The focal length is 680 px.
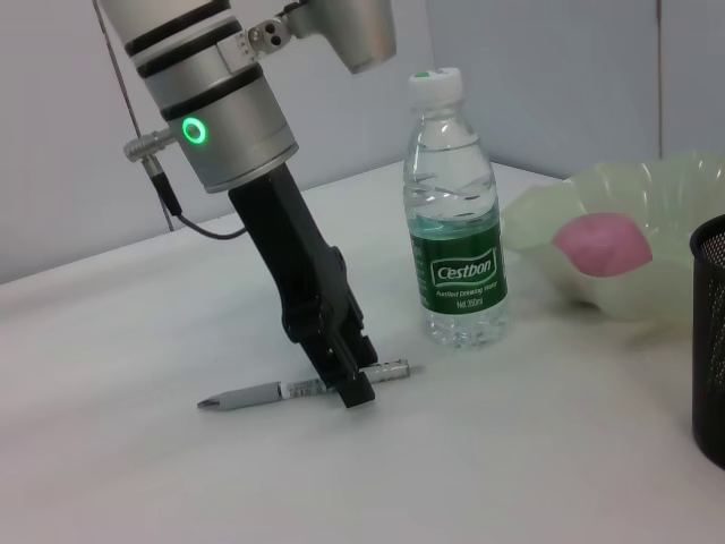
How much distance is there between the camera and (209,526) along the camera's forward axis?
1.158 ft

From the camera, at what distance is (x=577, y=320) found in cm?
47.3

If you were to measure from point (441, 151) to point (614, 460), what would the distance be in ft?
0.651

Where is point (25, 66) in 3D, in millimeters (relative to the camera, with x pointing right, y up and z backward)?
(-361, 217, -725)

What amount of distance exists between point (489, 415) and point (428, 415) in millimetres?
36

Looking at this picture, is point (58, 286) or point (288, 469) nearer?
point (288, 469)

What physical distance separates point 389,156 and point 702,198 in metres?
0.469

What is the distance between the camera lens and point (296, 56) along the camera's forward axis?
2.763 ft

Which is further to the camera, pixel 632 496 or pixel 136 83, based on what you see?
pixel 136 83

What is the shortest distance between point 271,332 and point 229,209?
36.4 centimetres

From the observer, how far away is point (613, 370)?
1.356ft

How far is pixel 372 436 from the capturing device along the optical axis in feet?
1.298

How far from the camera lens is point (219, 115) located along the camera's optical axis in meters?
0.325

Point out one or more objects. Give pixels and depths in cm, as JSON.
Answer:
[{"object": "pen", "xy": [297, 389], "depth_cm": 44.3}]

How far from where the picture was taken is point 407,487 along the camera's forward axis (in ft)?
1.154

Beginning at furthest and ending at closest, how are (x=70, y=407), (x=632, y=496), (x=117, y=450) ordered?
(x=70, y=407) → (x=117, y=450) → (x=632, y=496)

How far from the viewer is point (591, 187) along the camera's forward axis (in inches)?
22.53

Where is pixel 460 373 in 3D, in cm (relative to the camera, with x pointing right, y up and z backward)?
(5.8, -6.4, -43.8)
